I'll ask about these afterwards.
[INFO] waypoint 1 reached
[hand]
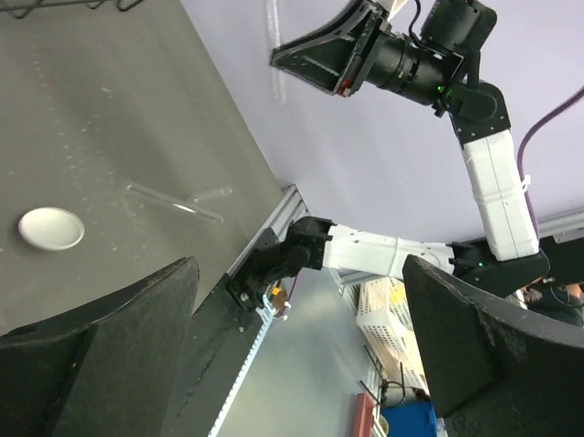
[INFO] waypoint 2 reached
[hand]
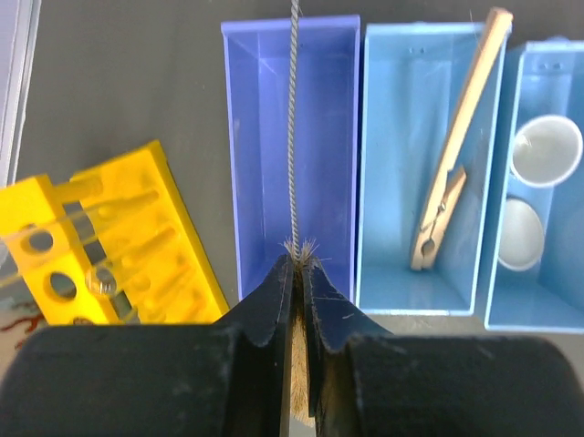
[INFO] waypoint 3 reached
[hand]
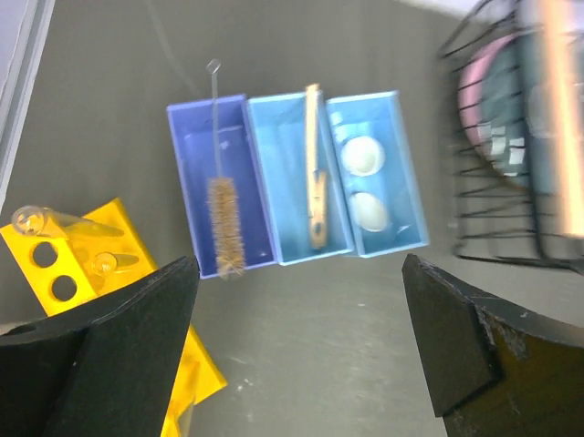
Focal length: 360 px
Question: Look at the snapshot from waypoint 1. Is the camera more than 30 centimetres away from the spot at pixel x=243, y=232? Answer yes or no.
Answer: yes

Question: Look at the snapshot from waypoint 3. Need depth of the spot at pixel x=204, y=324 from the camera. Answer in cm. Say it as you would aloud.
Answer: thirty-nine centimetres

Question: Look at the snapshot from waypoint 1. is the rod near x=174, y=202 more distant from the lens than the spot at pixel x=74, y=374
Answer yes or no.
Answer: yes

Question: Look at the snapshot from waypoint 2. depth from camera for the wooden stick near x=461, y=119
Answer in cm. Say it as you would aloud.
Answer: twenty centimetres

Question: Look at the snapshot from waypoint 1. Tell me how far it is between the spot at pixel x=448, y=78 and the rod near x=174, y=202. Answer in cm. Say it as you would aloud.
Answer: thirty-nine centimetres

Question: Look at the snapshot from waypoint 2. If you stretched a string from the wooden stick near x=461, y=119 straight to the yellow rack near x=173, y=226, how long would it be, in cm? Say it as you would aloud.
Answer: twenty-two centimetres

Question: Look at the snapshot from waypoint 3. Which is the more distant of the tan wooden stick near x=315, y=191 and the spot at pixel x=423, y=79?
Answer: the spot at pixel x=423, y=79

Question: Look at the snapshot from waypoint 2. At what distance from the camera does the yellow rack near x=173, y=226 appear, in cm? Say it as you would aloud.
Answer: twenty-eight centimetres

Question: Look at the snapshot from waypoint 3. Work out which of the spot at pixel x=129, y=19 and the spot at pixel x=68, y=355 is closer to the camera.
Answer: the spot at pixel x=68, y=355

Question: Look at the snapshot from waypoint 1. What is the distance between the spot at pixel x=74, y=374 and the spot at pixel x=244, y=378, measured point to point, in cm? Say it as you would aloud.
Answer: fifty centimetres

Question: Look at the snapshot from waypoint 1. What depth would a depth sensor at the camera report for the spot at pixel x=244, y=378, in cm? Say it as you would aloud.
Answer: fifty-two centimetres

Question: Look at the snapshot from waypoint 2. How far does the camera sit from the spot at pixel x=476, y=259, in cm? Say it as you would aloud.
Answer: twenty-one centimetres

